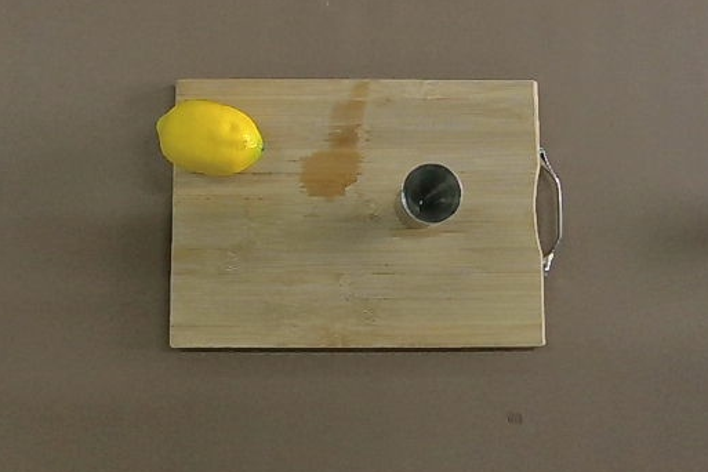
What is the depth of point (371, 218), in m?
0.853
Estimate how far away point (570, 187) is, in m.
0.882
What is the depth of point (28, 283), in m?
0.859
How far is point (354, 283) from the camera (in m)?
0.848
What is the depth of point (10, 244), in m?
0.862
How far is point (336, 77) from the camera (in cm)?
88.0
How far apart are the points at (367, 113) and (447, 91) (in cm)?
7.7
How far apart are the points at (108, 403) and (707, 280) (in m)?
0.556
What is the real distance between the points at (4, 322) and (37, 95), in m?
0.210
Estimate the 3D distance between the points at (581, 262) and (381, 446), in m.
0.247
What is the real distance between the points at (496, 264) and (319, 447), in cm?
22.8
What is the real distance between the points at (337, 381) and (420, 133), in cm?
23.7
